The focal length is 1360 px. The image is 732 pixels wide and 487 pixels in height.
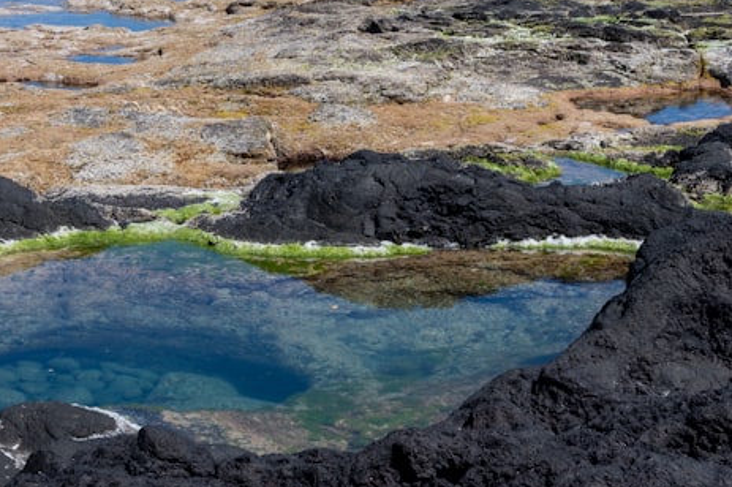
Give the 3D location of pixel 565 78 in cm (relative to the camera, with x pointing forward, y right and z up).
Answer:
(2402, 350, 291)

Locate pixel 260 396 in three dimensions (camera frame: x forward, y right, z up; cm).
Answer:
(1104, -86, -123)

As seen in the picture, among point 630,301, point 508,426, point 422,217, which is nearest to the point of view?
point 508,426

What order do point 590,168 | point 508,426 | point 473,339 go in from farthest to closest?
1. point 590,168
2. point 473,339
3. point 508,426

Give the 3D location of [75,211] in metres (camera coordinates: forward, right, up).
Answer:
(15.23, -3.28, 0.36)

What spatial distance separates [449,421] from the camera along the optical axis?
7.70 m

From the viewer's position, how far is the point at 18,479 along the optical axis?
6444 mm

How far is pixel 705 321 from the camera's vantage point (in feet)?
29.2

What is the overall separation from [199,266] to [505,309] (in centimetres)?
327

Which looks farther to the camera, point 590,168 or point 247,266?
point 590,168

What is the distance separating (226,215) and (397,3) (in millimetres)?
20169

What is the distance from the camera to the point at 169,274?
14009mm

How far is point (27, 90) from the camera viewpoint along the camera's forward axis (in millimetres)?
22383

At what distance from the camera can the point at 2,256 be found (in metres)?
14.4

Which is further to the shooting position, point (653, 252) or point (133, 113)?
point (133, 113)

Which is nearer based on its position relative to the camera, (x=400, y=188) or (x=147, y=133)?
(x=400, y=188)

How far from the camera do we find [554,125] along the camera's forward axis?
20.9 meters

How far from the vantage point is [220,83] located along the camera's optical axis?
897 inches

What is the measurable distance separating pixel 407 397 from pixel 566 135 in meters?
10.2

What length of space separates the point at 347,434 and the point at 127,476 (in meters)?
3.78

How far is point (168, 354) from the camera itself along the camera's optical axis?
39.0ft

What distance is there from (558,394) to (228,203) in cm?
868

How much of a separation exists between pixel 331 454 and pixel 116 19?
27.8m
